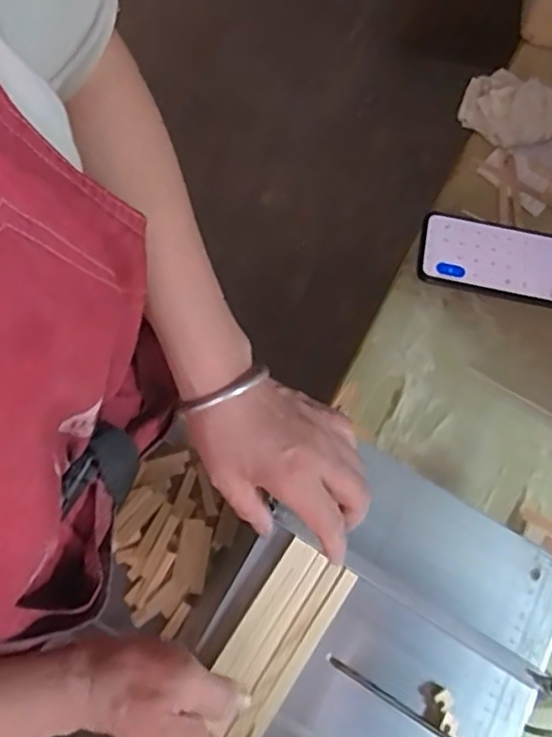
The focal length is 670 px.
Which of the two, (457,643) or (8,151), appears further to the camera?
(457,643)

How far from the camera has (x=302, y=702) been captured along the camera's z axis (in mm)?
533

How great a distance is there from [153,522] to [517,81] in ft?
2.235

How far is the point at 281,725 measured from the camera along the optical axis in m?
0.528

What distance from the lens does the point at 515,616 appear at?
0.547 m

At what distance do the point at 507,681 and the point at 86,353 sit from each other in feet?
1.422

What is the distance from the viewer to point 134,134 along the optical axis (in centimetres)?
37.7

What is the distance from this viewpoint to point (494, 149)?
79.8cm

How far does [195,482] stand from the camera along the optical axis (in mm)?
714

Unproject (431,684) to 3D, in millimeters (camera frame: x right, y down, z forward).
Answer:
(114, 226, 534)

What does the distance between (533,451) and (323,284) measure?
3.539 ft

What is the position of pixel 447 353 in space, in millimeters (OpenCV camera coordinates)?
(183, -22, 718)

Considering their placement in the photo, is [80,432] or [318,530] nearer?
[80,432]

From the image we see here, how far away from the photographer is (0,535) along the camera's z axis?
0.279 metres

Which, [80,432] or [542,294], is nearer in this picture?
[80,432]

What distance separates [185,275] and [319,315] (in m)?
1.300

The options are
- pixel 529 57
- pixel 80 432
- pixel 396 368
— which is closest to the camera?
pixel 80 432

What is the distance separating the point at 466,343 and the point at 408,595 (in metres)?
0.288

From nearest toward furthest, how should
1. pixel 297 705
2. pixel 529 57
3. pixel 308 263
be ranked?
pixel 297 705 < pixel 529 57 < pixel 308 263

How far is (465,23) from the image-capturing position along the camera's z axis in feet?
5.425

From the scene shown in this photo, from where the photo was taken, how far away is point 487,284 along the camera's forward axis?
2.074ft

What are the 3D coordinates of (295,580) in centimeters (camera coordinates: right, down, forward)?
(1.4, 15.4, 53.5)

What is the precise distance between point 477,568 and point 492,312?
30.6 cm
